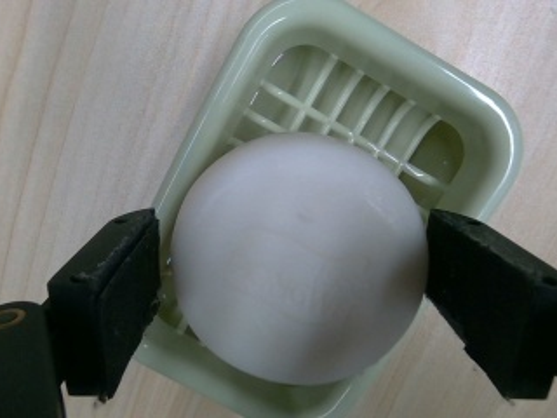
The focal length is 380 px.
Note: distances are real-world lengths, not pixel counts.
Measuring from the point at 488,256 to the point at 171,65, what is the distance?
11.2 cm

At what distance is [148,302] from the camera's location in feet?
0.287

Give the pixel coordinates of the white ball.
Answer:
[298, 258]

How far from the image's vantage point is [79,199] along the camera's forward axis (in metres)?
0.141

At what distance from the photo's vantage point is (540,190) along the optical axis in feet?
0.455

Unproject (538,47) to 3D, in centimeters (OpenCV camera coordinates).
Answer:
(8.6, -5.3, 12.9)

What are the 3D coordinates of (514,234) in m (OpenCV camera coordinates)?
(0.086, 0.009, 0.142)

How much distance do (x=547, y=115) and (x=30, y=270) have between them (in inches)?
7.91

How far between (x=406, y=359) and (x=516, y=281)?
0.096 m

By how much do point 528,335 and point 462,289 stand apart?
0.67 inches

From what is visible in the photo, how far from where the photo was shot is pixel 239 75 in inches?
4.26

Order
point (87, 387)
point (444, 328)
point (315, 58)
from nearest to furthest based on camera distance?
point (87, 387) → point (315, 58) → point (444, 328)

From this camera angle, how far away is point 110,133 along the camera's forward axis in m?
0.135

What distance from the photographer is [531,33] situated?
12.8cm

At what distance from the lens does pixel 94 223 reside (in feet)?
0.469

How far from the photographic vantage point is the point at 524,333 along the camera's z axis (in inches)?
2.72

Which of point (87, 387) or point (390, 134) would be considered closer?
point (87, 387)

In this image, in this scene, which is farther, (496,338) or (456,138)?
(456,138)
